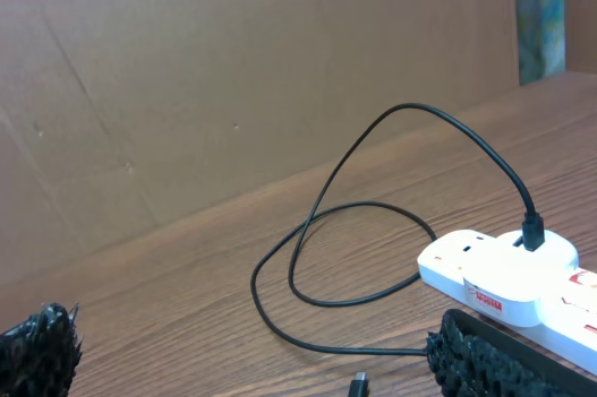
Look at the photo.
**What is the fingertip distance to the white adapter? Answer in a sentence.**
That's about 22.2 cm.

